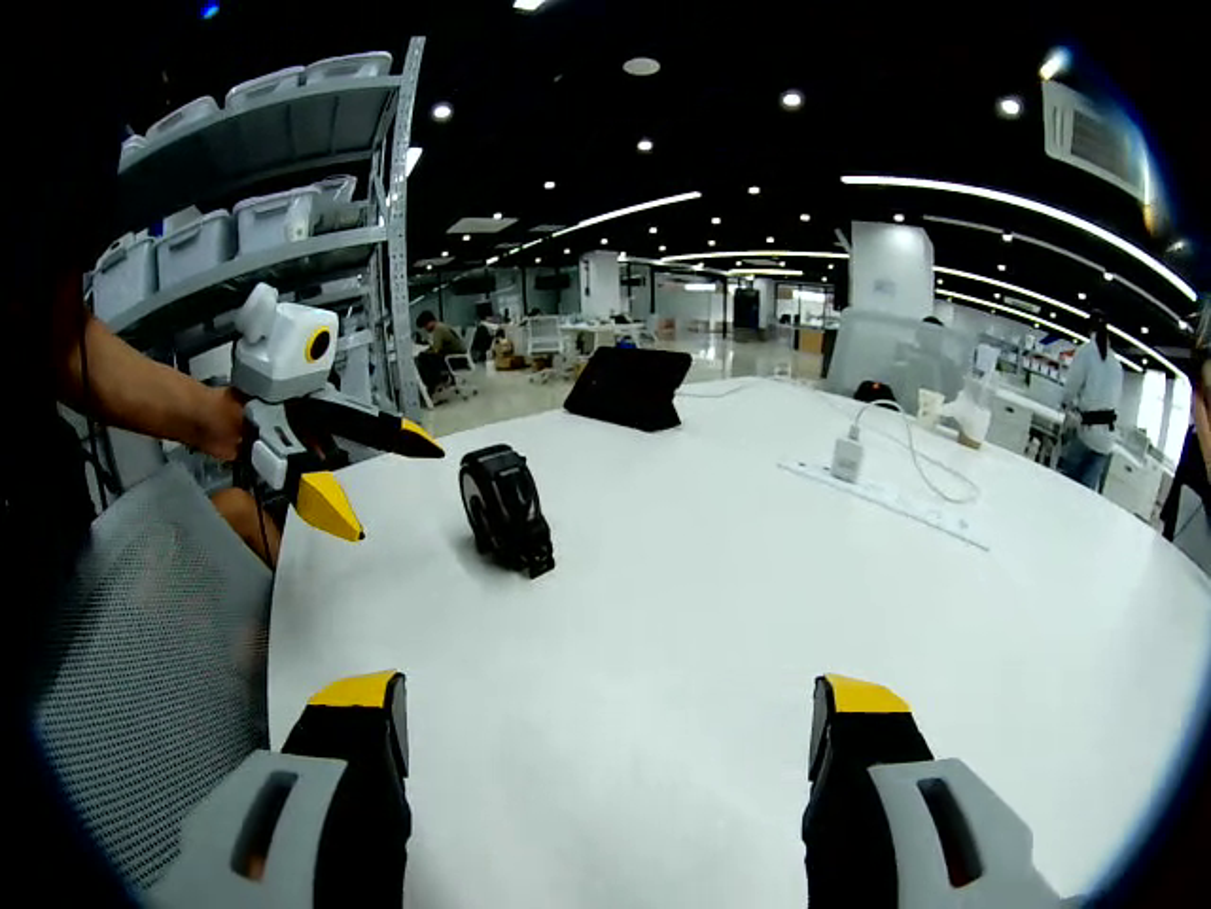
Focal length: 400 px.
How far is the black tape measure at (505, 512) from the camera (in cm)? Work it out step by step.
Actual span ≈ 9.7 cm
Edge pixels: (485, 449), (523, 569)
Span in pixels = √((523 - 485)² + (569 - 449)²) = 126 px
Distance = focal length × actual span / span in pixels = 400 × 9.7 / 126 = 30.8 cm
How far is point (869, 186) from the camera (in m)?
2.80
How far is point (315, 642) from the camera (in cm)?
21.7
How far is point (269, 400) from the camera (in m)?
0.20
